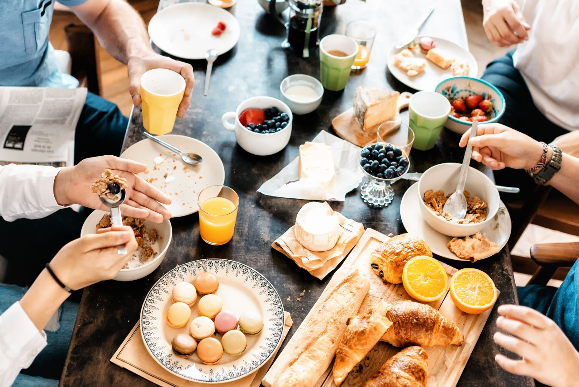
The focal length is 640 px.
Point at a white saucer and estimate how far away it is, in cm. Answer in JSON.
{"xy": [442, 239], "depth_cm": 119.7}
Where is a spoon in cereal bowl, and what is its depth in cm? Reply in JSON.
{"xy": [458, 194], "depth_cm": 121.6}
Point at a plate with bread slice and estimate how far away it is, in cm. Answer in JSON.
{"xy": [430, 62], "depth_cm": 154.1}
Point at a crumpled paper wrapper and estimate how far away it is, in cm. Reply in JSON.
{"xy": [311, 187], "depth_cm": 123.7}
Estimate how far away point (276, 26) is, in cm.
162.8
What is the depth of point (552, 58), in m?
1.485
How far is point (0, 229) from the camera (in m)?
1.285
